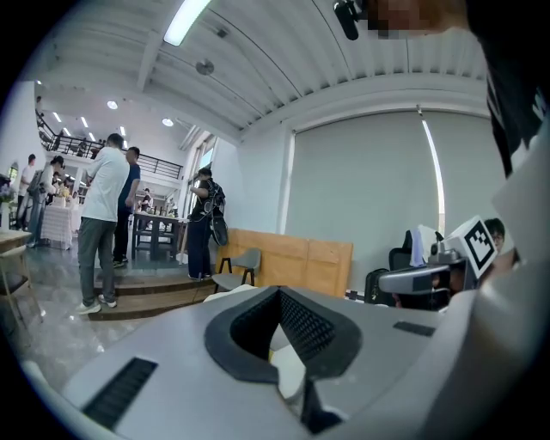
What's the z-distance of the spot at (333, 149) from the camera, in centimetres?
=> The depth is 139.2 cm.
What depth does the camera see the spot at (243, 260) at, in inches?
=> 63.0 in.
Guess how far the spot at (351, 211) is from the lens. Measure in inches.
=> Roughly 48.1 in from the viewpoint.
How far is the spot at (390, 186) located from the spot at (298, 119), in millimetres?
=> ~1454 mm
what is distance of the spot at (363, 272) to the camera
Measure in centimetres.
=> About 108.1 cm.
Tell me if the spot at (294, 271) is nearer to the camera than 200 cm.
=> Yes
